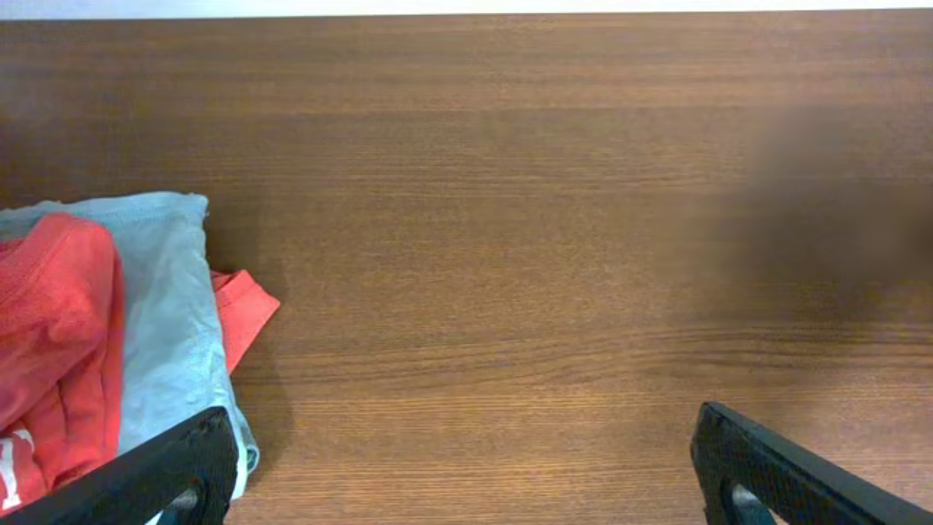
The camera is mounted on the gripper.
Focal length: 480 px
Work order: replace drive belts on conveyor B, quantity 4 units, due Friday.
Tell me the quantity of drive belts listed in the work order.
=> The work order lists 4 units.
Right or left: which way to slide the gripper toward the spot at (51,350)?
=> left
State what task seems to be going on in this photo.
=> A gripper seems to be handling or sorting pieces of clothing or cloth on a table.
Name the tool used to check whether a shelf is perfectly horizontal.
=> A spirit level
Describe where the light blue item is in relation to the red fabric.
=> The light blue item is layered between pieces of red fabric at the left side of the view.
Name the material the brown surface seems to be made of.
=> Wood or wood-grain laminate
